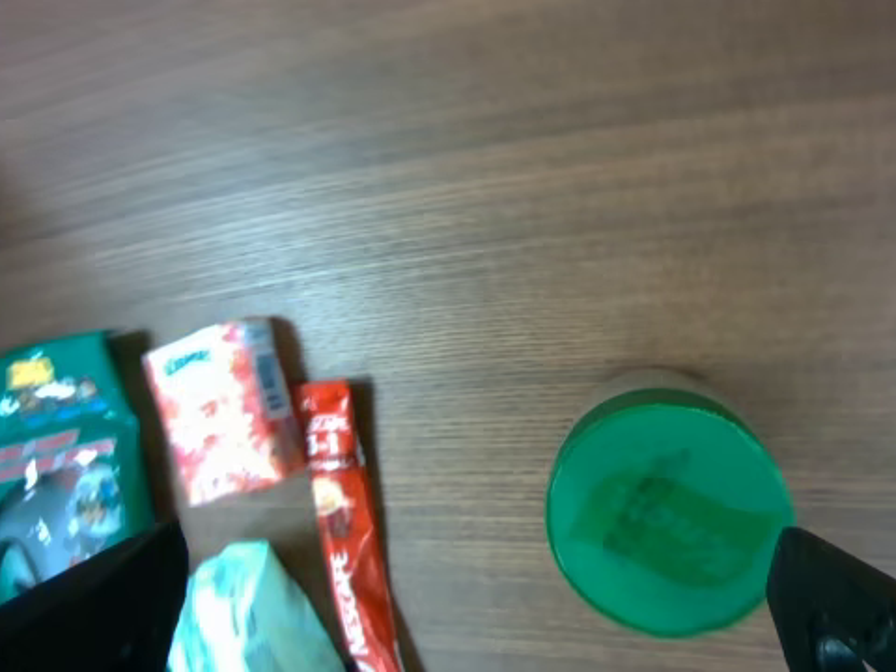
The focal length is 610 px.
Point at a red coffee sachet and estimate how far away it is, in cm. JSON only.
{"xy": [353, 551], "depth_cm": 27.0}
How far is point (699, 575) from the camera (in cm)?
15.5
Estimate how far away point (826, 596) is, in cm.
8.0
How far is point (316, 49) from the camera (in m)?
0.28
